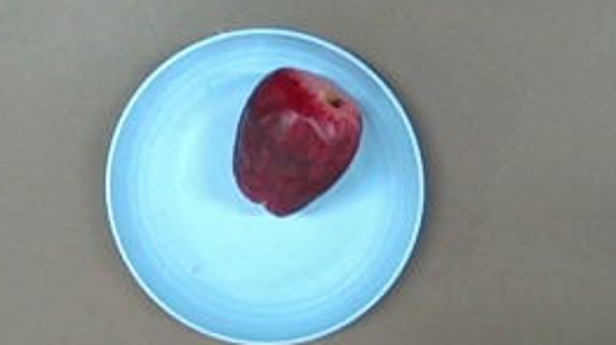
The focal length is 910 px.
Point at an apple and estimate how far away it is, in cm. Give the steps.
Pixel: (299, 134)
Edges: (255, 203), (329, 81)
Apparent size = sqrt((329 - 255)^2 + (203 - 81)^2) = 143 px
Actual size: about 8.4 cm
Distance = focal length * actual size / apparent size = 910 * 8.4 / 143 = 53.5 cm
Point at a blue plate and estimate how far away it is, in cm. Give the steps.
Pixel: (248, 275)
Edges: (106, 187), (424, 187)
Apparent size = 424 - 106 = 318 px
Actual size: about 19.9 cm
Distance = focal length * actual size / apparent size = 910 * 19.9 / 318 = 56.9 cm
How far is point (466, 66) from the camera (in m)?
0.57
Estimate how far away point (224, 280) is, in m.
0.60
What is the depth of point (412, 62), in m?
0.57
